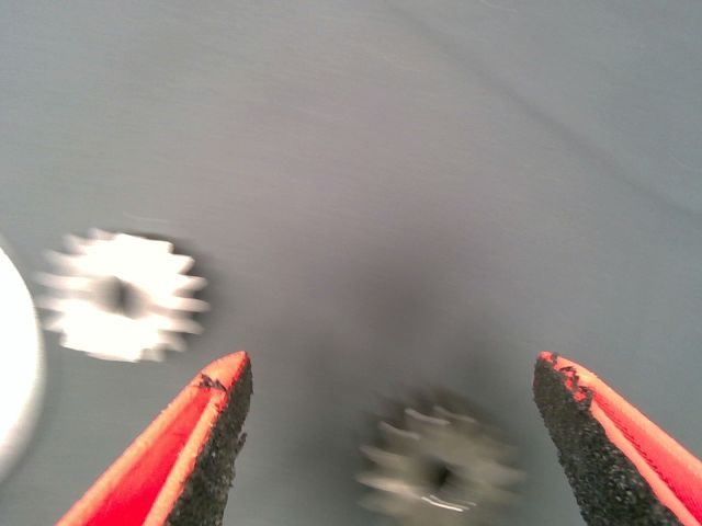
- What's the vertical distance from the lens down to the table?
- 165 mm
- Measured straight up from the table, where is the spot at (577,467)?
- 98 mm
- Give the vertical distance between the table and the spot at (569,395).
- 95 mm
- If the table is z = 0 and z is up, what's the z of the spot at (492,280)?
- 0 mm
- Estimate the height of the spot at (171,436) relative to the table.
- 93 mm
